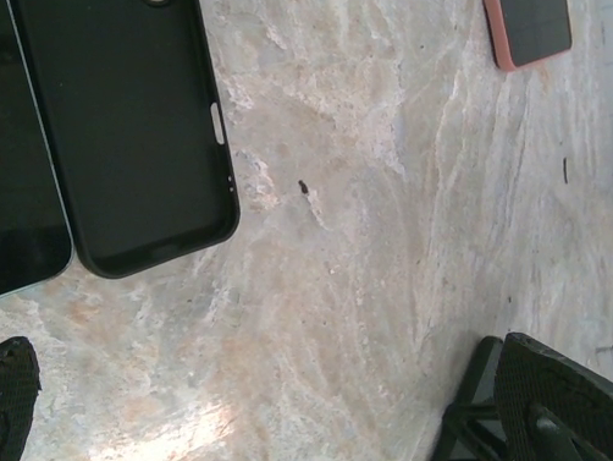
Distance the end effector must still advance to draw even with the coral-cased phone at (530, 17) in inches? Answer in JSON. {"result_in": 14.2}
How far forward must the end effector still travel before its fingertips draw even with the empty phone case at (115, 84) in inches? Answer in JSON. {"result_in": 4.8}
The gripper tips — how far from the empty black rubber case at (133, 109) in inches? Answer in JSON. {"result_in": 5.3}
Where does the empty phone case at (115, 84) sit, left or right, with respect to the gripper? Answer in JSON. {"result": "left"}
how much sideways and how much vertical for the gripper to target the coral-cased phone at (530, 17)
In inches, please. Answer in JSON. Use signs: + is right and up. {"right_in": 9.0, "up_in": 0.9}
